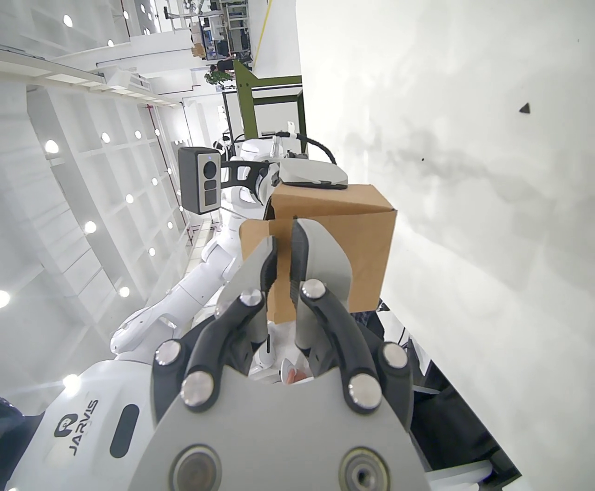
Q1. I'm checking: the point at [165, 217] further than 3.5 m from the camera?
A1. yep

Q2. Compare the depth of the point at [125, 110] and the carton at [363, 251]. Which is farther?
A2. the point at [125, 110]

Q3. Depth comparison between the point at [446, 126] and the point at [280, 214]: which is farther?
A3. the point at [446, 126]

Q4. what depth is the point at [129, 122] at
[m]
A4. 5.20 m

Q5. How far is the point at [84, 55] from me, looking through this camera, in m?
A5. 3.57 m

